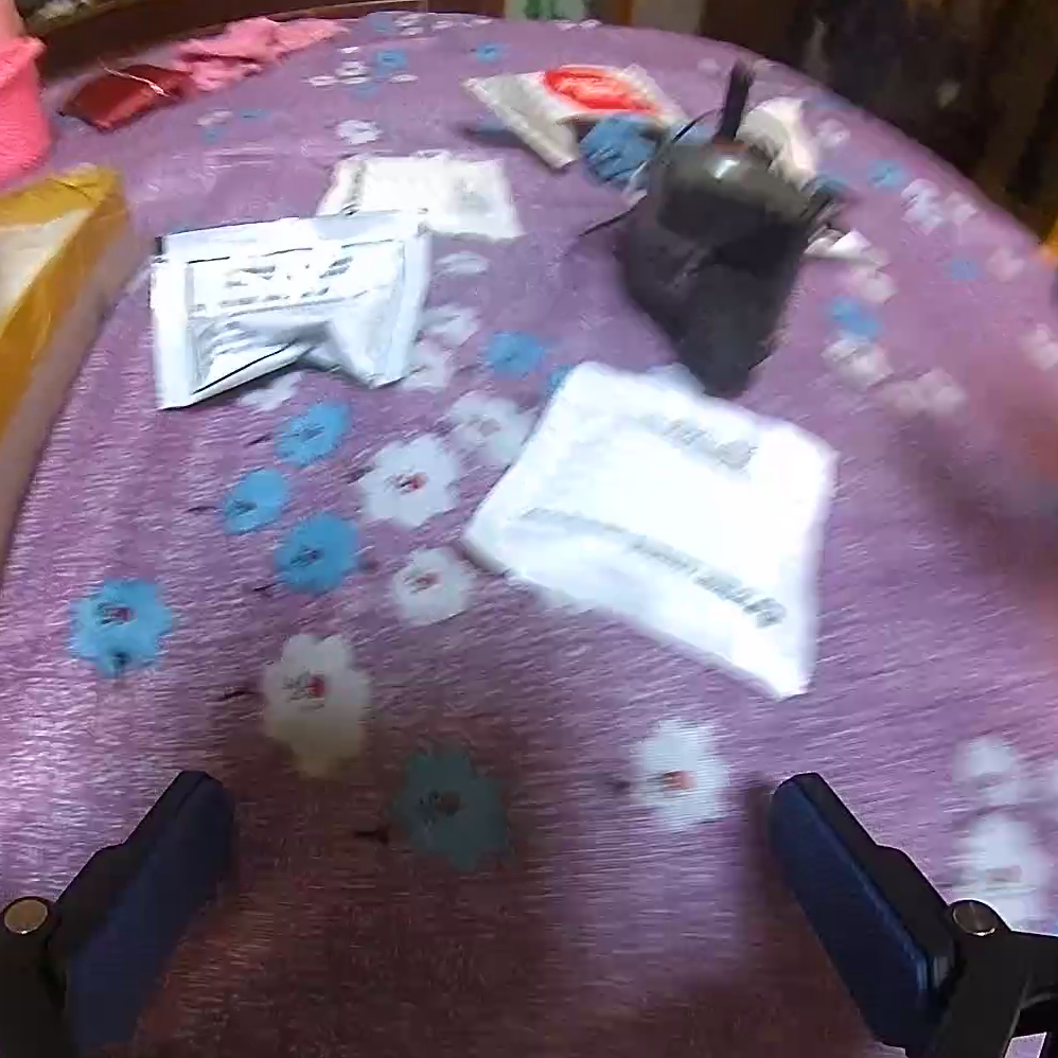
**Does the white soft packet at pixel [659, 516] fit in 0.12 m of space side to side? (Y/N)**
Y.

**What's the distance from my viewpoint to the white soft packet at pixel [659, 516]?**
0.144 m.

